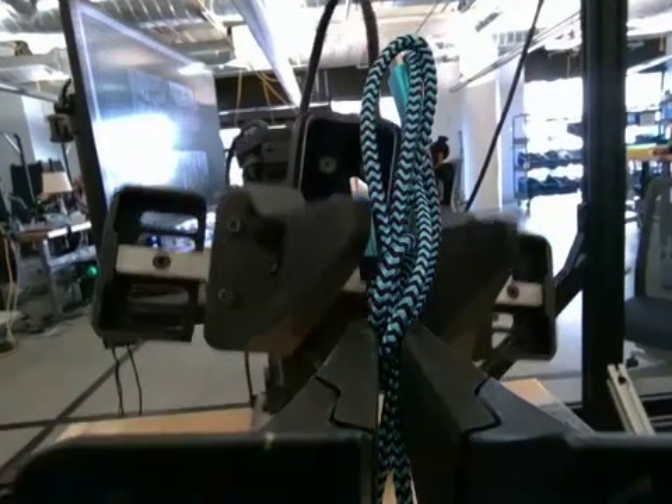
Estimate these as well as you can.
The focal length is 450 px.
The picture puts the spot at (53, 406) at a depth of 9 feet.
